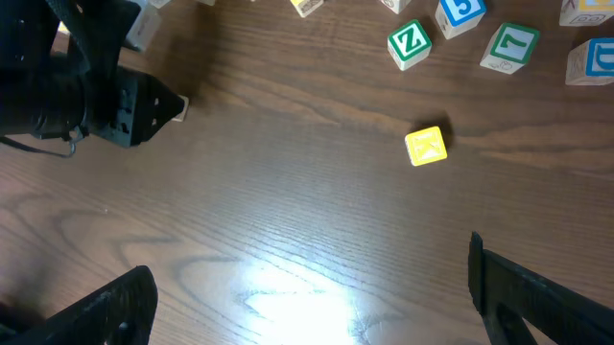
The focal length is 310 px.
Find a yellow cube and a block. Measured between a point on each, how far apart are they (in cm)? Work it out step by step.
Yellow cube: at (425, 140), depth ≈ 28.5 cm
Block: at (514, 38), depth ≈ 26.1 cm
Offset across the image ≈ 10.8 cm
Depth offset = 28.5 - 26.1 = 2.4 cm
Total distance = sqrt(offset across the image^2 + depth offset^2) = sqrt(10.8^2 + 2.4^2) = 11.1 cm
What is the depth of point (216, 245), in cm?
38.0
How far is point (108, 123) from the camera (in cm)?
27.9
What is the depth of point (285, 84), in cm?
34.9
